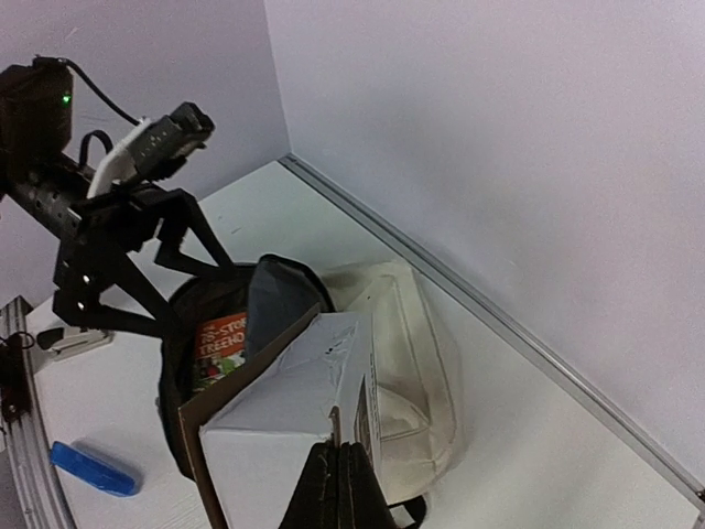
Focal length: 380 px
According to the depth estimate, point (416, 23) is 41.5 cm from the camera.
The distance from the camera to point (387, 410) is 40.5 cm.
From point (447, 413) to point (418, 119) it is 39.8 cm.
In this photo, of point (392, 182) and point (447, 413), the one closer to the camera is point (447, 413).
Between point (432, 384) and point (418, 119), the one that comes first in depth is point (432, 384).
